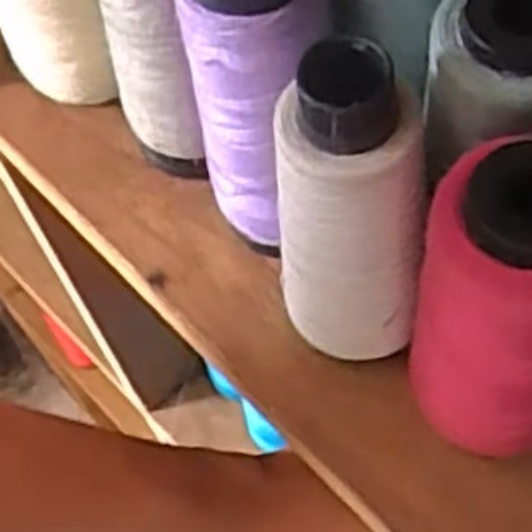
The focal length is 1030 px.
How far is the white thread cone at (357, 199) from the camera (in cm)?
28.0
